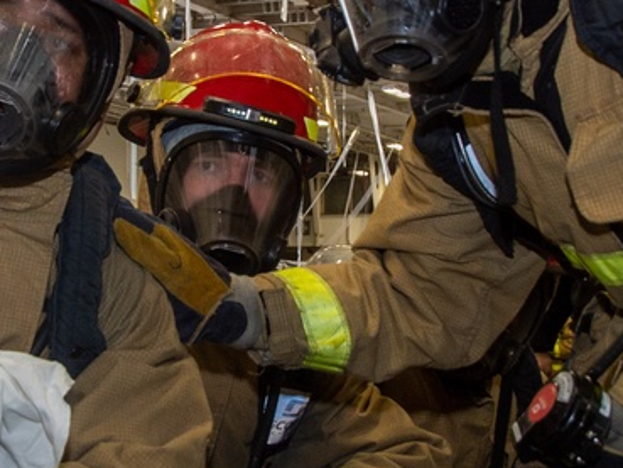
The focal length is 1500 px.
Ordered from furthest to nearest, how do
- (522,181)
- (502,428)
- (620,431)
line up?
(502,428) > (522,181) > (620,431)

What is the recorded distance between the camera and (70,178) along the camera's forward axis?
2.20 m

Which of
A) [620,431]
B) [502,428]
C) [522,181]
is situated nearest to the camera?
[620,431]

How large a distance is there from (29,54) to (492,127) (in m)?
0.67

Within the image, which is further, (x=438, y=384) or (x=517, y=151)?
(x=438, y=384)

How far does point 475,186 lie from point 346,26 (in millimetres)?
340

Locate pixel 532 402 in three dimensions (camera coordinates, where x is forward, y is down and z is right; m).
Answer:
(1.90, 0.21, 0.28)

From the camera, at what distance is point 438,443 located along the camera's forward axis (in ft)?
9.69

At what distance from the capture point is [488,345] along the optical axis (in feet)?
8.51

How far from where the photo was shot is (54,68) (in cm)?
211

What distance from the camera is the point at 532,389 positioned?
277 cm

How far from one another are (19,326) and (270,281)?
1.65 feet

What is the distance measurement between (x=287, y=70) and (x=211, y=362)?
81 centimetres

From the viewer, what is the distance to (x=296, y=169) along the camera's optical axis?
3190 mm

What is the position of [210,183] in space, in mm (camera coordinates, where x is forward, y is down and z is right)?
(3085, -105, -210)

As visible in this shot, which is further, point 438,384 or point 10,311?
point 438,384

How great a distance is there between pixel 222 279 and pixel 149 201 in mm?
1001

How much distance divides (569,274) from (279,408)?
59 cm

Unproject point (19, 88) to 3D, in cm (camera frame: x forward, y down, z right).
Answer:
(203, -20, -40)

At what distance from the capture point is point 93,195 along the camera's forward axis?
2.18m

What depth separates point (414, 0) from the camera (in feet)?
6.91

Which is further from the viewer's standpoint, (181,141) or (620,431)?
(181,141)

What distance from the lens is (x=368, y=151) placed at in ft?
73.9
